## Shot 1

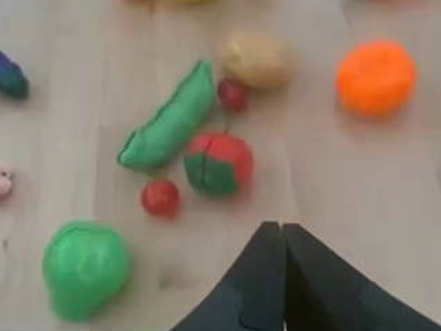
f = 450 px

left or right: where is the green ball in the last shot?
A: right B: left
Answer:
B: left
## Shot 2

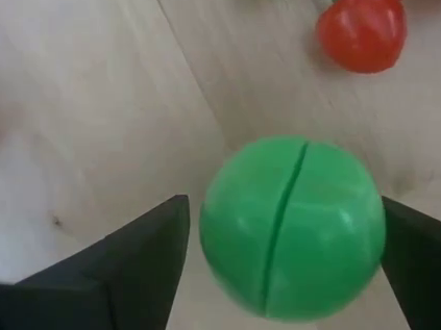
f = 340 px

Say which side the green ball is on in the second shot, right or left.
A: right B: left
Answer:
A: right
